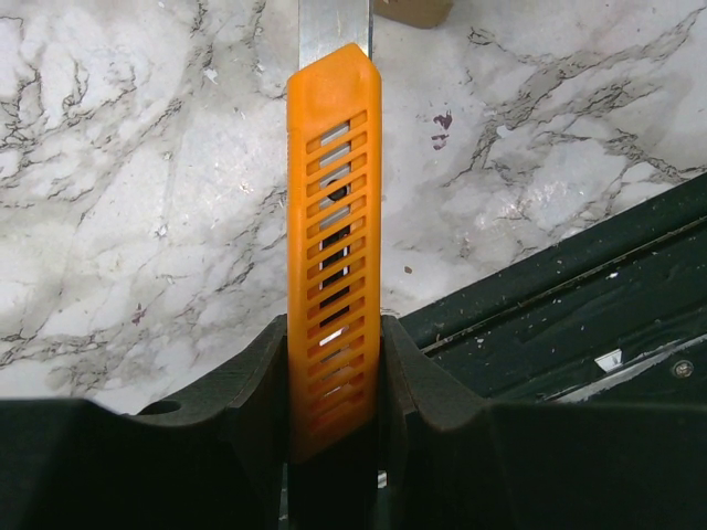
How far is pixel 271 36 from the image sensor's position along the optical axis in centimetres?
23.5

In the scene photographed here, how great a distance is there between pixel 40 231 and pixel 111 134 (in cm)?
7.8

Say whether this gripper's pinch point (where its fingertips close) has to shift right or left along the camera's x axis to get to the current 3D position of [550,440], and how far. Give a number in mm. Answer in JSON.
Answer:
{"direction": "right", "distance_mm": 21}

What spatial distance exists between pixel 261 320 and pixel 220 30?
6.62 inches

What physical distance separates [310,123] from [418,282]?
0.565ft

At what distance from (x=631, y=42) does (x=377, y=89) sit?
0.204 m

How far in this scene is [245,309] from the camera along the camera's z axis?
271 mm

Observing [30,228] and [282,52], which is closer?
[282,52]

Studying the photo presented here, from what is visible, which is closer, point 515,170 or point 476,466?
point 476,466

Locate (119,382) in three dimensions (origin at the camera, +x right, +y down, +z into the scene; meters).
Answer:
(-0.158, 0.075, 0.287)

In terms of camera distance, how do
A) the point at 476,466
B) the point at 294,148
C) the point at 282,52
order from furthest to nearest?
the point at 282,52
the point at 294,148
the point at 476,466

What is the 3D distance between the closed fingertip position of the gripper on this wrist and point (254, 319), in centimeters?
13.7

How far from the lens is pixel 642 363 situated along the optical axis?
0.267 meters

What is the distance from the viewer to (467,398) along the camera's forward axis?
7.8cm

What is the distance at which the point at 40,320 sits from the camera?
0.914 feet

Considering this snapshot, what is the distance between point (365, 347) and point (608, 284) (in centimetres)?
21.3

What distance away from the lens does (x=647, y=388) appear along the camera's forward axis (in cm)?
26.9

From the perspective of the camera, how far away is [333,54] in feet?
0.336

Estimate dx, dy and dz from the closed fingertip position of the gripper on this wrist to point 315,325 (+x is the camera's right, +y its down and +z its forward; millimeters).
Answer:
(-4, -5, -40)

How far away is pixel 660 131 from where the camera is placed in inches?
9.38

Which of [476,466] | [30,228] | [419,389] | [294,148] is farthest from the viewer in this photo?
[30,228]

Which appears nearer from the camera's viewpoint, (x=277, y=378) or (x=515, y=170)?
(x=277, y=378)

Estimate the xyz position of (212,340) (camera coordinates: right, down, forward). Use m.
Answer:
(-0.093, 0.045, 0.277)

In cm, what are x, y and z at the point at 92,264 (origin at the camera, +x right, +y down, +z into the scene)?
(-16.6, -0.4, 26.8)

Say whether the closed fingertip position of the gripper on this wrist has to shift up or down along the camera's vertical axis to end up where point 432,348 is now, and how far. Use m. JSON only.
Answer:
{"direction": "down", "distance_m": 0.031}

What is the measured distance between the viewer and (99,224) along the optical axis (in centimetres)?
26.2

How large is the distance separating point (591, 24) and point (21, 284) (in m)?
0.369
